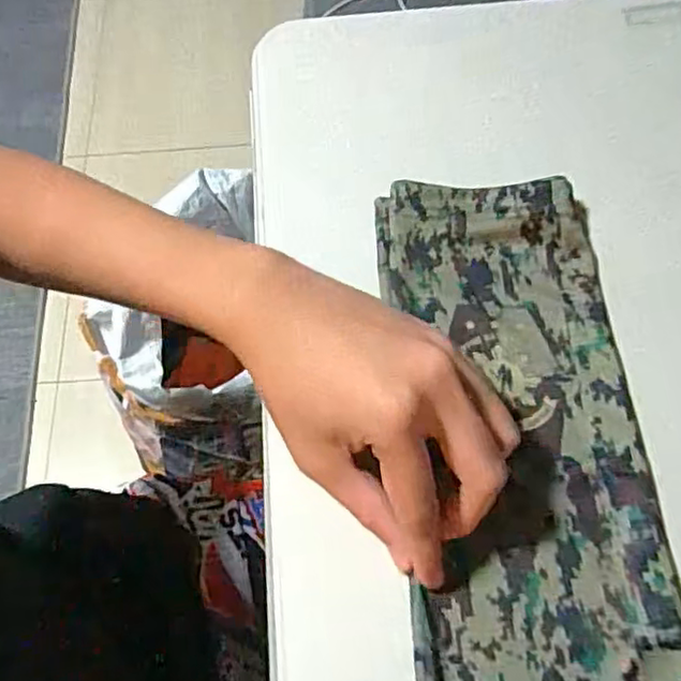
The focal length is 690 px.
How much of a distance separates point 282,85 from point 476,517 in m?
0.35

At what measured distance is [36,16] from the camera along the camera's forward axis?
5.115 feet

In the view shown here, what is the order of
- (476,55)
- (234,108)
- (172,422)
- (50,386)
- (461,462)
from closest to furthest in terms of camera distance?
(461,462) → (476,55) → (172,422) → (50,386) → (234,108)

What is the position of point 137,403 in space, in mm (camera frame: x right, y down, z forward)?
(-201, 58, 654)

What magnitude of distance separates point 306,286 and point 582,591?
7.17 inches

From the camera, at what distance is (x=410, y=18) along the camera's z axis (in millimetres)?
485

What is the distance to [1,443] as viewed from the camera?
1.11m

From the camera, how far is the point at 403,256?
1.270ft

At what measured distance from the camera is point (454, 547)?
328mm

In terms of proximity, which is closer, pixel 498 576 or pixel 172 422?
pixel 498 576

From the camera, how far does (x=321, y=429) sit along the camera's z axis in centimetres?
30.1

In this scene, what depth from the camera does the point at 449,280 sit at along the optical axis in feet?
1.27

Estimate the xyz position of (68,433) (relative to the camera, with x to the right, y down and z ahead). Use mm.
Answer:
(-470, 154, 1138)

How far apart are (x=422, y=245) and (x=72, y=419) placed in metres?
0.93

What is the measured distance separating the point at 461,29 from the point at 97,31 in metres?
1.49

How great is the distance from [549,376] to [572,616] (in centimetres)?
11.2

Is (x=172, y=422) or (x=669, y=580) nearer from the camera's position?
(x=669, y=580)

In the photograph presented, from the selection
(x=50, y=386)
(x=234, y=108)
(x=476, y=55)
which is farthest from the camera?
(x=234, y=108)

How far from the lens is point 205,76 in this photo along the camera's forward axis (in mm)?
1780

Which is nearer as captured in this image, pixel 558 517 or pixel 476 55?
pixel 558 517

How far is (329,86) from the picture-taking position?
0.51m

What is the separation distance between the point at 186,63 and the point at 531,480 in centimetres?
171.1

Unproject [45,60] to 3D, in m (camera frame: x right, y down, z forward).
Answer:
(-0.734, -0.695, 1.574)
